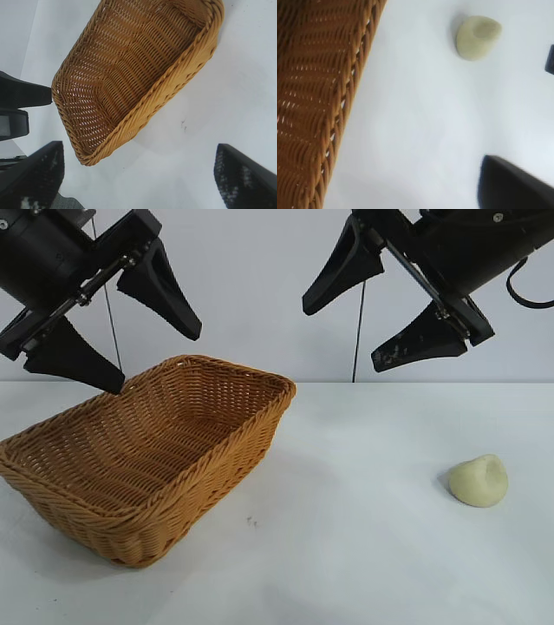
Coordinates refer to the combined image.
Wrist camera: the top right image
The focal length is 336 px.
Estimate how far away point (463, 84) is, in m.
0.475
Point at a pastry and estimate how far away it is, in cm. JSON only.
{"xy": [476, 36], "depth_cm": 42.5}
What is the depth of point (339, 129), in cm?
21.7
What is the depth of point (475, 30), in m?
0.429
